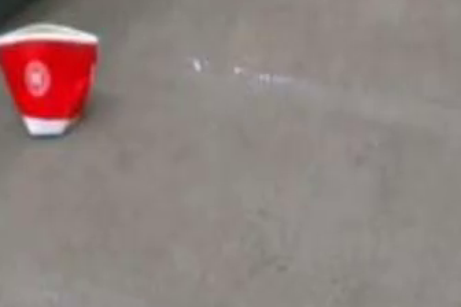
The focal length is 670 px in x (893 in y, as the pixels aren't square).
how wide is the bowl @ (47, 80), more than 0.2m? True or false?
False
the depth at the bowl @ (47, 80)?
0.924m
